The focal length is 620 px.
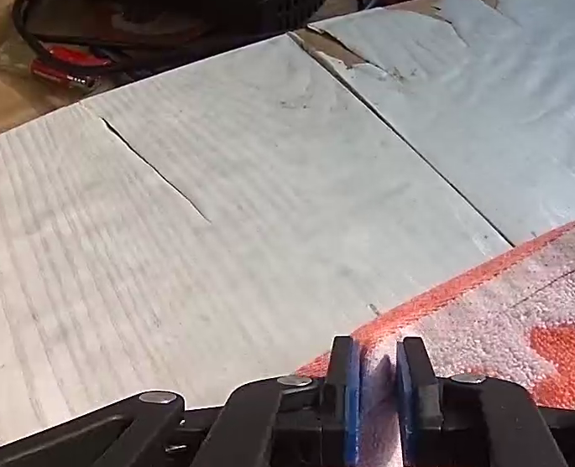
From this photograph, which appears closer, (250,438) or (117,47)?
(250,438)

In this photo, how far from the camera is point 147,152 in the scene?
240mm

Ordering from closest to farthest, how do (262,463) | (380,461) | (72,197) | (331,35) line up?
(262,463) → (380,461) → (72,197) → (331,35)

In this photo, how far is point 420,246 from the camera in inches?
8.09

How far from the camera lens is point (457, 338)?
178 mm

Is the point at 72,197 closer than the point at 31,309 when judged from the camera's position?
No

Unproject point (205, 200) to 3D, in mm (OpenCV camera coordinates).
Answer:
(-29, -11, 222)

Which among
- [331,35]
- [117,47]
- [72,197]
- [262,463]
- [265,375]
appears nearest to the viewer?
[262,463]

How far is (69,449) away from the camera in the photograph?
0.078 metres

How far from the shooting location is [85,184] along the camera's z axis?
0.229 metres

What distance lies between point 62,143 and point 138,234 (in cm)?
6.4

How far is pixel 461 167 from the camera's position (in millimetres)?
230

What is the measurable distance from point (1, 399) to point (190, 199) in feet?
0.313

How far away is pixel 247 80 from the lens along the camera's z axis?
269 mm

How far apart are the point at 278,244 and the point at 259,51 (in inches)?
4.57

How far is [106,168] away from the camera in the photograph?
234mm

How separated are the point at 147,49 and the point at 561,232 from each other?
0.786 ft

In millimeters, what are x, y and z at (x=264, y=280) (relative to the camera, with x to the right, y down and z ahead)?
(-7, 15, 198)

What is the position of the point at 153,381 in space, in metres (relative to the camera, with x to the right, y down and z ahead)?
(-0.039, 0.042, 0.176)

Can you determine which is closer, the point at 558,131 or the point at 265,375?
the point at 265,375

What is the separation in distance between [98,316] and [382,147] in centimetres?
12.2

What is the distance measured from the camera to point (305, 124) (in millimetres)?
247

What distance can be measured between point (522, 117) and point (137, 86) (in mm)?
168
